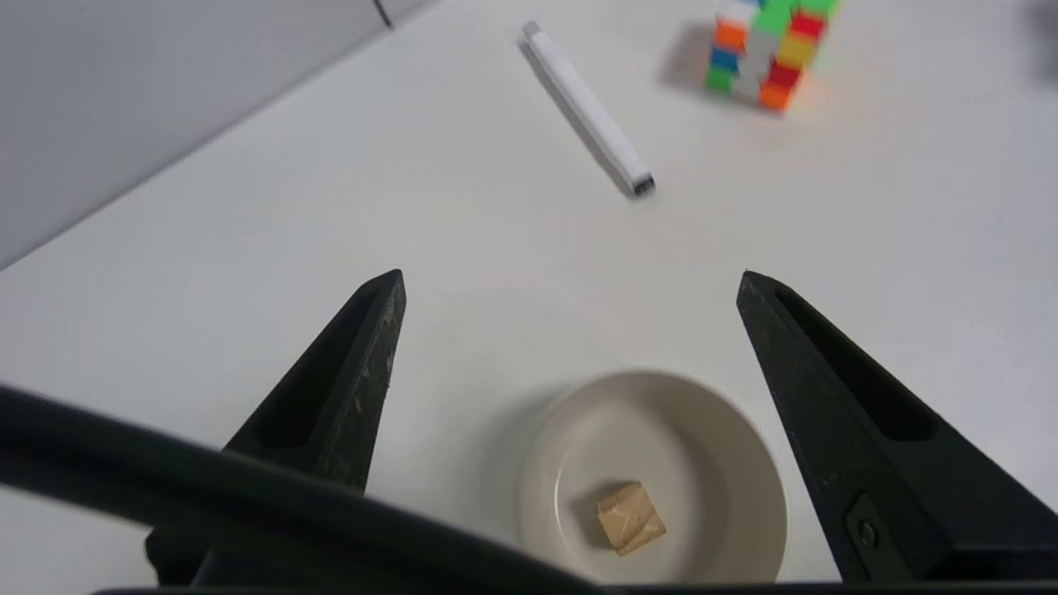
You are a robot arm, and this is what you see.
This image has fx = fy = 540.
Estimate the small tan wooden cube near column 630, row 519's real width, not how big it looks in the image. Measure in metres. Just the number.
0.024

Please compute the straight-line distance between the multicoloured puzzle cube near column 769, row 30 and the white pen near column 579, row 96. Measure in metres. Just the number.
0.117

